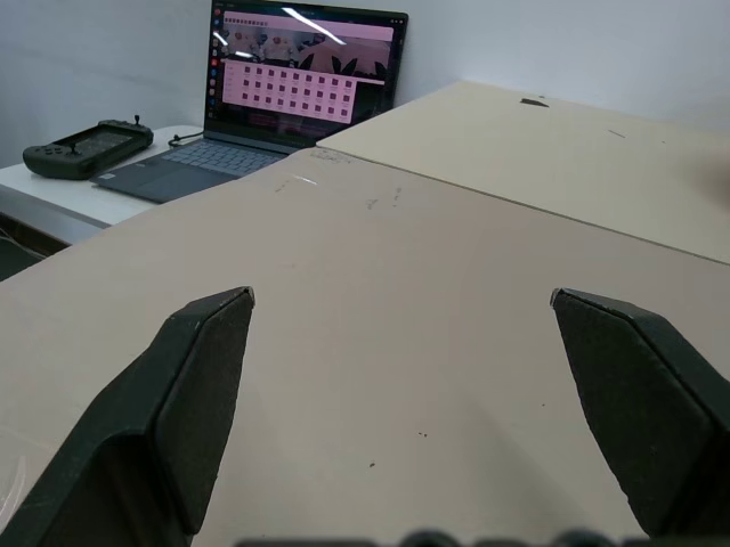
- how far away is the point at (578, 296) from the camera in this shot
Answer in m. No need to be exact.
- That's 0.09 meters.
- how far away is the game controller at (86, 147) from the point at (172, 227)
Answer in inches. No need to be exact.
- Best guess: 20 inches.
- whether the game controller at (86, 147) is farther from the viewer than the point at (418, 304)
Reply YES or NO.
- YES.
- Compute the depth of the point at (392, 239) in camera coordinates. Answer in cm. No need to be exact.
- Close to 24 centimeters.
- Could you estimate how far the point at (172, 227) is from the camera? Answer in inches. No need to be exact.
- Roughly 9 inches.
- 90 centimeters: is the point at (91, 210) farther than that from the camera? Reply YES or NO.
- NO.
